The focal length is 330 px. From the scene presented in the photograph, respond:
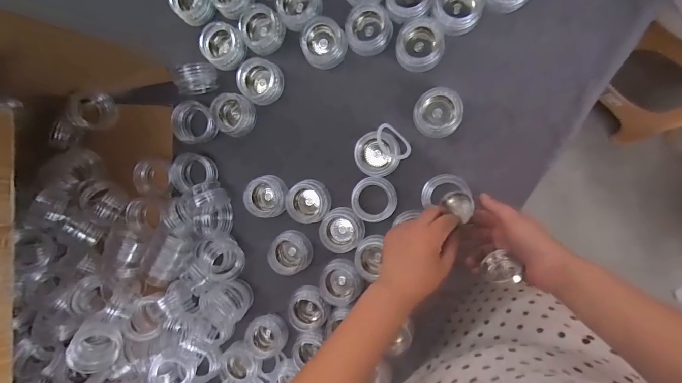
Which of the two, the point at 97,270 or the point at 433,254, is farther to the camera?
the point at 97,270

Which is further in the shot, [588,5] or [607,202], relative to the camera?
[607,202]

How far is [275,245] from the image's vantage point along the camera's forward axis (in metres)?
0.505

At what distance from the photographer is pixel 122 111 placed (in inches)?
21.43

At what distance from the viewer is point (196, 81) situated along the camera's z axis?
49.4 cm

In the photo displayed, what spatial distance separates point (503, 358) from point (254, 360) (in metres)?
0.375

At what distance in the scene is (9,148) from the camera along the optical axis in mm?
337

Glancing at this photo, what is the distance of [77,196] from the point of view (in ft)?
1.693

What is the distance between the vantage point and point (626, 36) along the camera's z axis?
16.35 inches

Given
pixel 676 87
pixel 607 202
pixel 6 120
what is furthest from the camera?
pixel 607 202

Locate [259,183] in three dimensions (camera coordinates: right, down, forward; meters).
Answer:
(-0.125, -0.012, 0.511)

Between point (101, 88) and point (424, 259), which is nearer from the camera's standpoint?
point (424, 259)

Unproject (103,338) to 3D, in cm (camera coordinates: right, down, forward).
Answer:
(-38.9, 24.0, 54.5)

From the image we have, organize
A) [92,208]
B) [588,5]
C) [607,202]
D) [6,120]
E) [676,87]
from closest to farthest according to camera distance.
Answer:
[6,120]
[588,5]
[92,208]
[676,87]
[607,202]

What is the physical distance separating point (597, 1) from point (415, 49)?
226mm

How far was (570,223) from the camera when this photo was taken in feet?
3.643

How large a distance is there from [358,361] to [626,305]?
238 millimetres

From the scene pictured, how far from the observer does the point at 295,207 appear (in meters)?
0.498

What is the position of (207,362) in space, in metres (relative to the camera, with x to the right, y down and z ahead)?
(-0.215, 0.275, 0.534)

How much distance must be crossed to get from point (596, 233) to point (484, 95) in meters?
0.926

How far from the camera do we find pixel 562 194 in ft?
3.636

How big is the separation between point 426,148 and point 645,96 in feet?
3.123

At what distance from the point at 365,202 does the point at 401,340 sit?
20.3 centimetres
